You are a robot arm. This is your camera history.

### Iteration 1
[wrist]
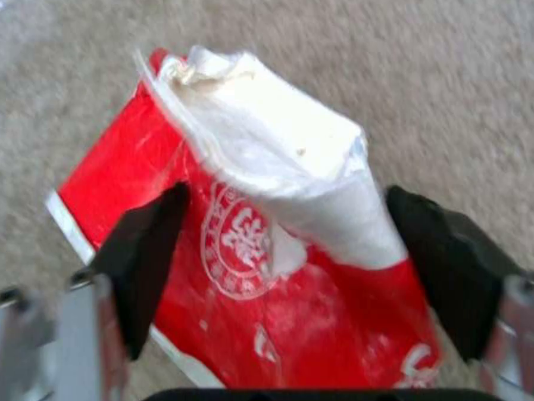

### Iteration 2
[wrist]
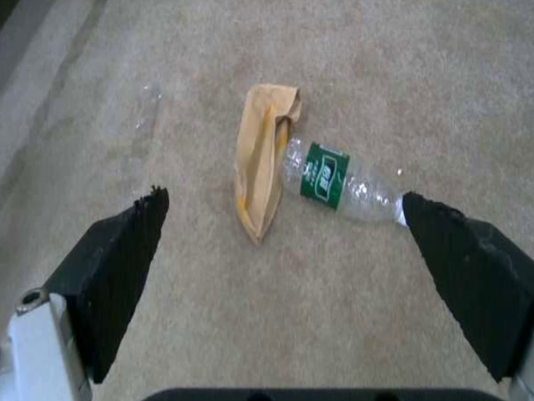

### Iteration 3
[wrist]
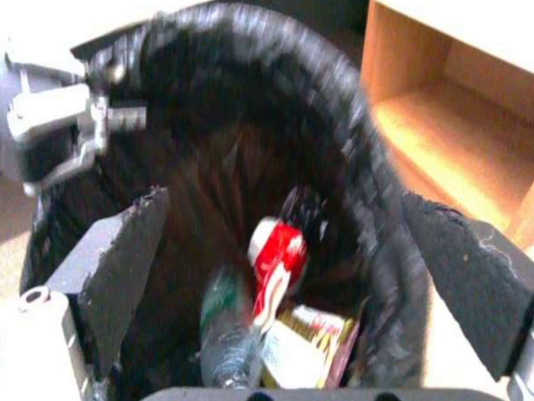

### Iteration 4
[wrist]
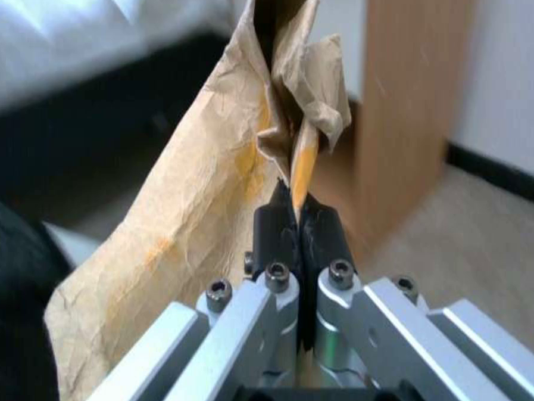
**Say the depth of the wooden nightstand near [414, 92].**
536 mm

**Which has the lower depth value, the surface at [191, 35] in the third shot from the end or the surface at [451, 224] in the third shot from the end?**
the surface at [451, 224] in the third shot from the end

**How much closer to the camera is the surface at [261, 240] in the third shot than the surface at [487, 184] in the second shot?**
83 mm

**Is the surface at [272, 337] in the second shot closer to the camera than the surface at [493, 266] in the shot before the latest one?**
no

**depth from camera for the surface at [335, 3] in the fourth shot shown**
433 mm

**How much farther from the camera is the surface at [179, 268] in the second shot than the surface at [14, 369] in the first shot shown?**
393 mm

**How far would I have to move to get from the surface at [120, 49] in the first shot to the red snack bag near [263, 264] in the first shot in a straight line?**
121 mm

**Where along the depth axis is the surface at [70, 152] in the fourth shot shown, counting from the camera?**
654 mm

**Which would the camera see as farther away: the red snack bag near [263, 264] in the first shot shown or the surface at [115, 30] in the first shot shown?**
the surface at [115, 30] in the first shot shown

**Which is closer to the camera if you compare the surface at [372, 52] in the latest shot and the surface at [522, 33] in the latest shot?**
the surface at [372, 52] in the latest shot

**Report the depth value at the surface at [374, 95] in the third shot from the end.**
480 mm

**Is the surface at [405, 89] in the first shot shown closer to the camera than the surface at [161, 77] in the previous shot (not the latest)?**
yes

